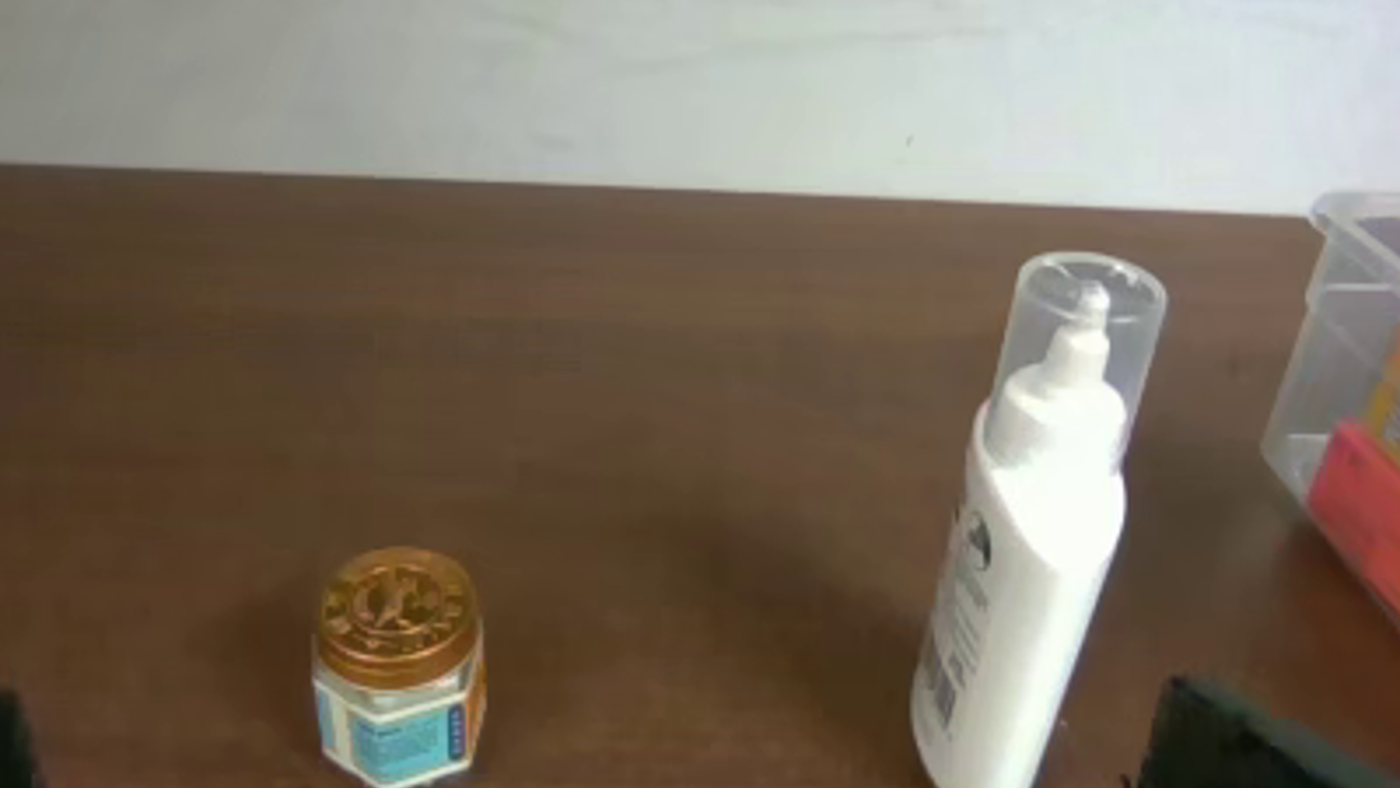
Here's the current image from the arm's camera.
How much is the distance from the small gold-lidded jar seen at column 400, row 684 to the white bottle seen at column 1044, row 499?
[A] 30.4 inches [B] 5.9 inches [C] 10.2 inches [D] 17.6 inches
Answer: B
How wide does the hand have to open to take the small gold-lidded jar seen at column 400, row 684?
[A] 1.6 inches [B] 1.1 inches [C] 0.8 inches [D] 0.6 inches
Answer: A
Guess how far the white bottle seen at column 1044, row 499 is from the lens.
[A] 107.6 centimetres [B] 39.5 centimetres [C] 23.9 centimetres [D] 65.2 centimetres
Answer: C
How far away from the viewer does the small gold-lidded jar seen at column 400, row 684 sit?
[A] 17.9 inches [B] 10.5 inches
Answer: B
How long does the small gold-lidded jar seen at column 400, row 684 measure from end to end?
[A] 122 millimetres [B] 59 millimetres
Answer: B
